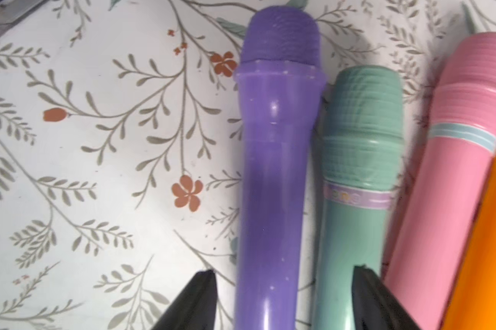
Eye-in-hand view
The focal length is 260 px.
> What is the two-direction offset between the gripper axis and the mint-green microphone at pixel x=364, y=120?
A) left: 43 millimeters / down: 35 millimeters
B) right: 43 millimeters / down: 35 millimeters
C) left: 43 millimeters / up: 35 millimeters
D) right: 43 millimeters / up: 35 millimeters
D
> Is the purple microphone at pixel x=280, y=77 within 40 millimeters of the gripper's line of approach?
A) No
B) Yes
A
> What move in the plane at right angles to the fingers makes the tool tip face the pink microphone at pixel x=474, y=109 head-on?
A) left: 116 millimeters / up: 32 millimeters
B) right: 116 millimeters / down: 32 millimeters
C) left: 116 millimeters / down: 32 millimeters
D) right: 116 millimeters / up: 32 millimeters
D
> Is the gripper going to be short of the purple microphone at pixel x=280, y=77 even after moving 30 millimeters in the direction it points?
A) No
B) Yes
B
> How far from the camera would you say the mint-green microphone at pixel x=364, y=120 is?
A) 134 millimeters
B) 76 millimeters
A
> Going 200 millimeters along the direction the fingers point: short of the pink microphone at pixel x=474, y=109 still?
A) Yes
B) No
B
